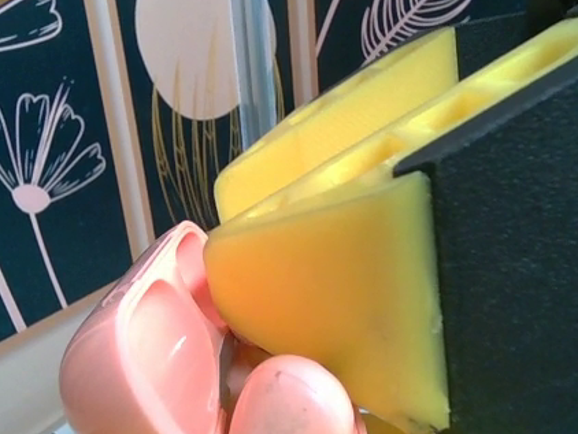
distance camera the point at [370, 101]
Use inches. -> 4.6
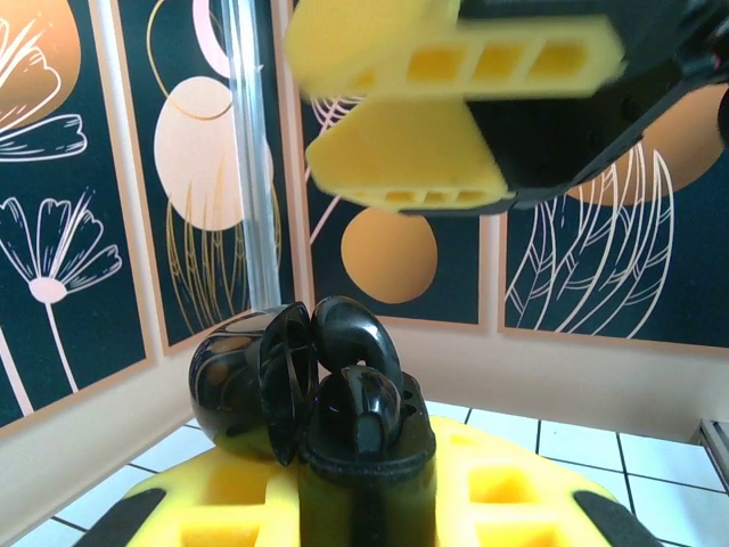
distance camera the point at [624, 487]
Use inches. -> 20.2
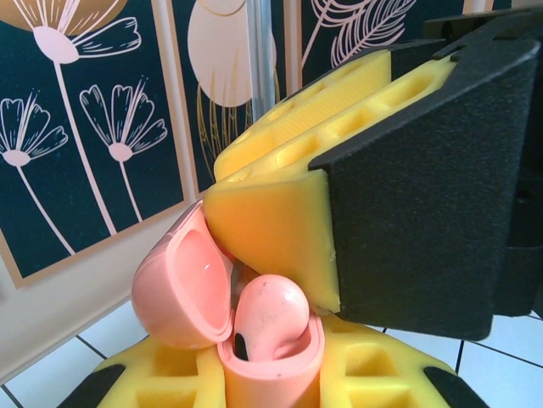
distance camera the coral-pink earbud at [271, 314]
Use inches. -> 2.6
